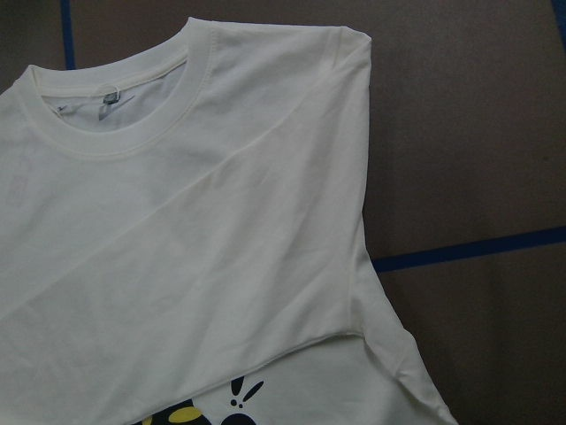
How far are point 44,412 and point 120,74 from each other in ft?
0.98

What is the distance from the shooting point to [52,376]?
1.134 feet

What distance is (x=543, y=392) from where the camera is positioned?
0.860 ft

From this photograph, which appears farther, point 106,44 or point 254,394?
point 106,44

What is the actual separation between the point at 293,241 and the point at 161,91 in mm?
176

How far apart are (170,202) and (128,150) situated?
64mm

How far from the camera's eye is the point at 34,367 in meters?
0.35

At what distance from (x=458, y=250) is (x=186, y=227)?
0.21 metres

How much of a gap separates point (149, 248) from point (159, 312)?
0.174 feet

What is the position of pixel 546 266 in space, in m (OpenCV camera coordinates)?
(0.174, 0.037, 0.270)

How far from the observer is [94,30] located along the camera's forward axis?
0.38 metres

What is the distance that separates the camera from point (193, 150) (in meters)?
0.34

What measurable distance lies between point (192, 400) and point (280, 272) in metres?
0.12

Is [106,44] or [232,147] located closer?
[232,147]

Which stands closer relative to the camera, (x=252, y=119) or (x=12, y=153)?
(x=252, y=119)

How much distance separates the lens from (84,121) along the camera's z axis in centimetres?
36.9

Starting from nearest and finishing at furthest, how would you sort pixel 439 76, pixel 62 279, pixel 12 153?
pixel 439 76 < pixel 62 279 < pixel 12 153

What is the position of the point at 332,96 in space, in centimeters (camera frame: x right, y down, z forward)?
(3.7, -8.8, 31.4)

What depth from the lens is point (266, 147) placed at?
325 mm

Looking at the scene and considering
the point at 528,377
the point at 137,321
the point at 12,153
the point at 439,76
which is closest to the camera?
the point at 528,377

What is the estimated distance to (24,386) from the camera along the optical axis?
0.35 meters

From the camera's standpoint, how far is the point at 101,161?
1.184 ft

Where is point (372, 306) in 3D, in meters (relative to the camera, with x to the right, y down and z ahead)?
(0.063, 0.068, 0.290)
